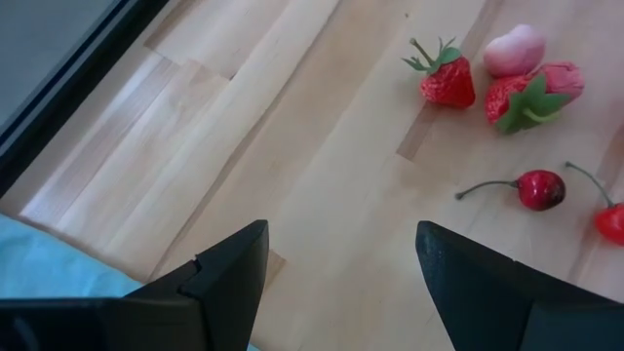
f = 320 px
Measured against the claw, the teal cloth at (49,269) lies left.
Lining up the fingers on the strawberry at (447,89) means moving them 0.070 m right and 0.041 m up.
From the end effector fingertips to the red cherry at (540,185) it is 0.131 m.
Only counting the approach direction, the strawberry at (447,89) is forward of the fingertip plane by 0.103 m.
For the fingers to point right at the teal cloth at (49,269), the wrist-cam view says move down.
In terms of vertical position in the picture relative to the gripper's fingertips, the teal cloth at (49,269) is further down.
